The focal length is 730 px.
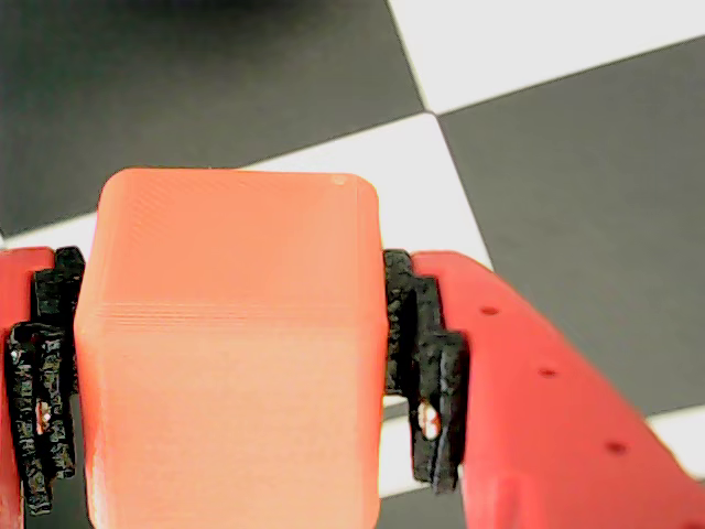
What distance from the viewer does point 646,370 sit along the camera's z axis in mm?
284

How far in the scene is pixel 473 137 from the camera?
264mm

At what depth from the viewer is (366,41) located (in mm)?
263

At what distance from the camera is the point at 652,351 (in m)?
0.28

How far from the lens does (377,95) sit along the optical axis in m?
0.27

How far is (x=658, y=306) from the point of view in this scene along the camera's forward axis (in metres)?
0.28

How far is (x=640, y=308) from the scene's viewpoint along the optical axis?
0.28 metres

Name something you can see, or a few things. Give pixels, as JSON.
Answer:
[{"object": "orange cube", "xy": [231, 354]}]

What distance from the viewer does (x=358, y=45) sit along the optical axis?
0.865 ft
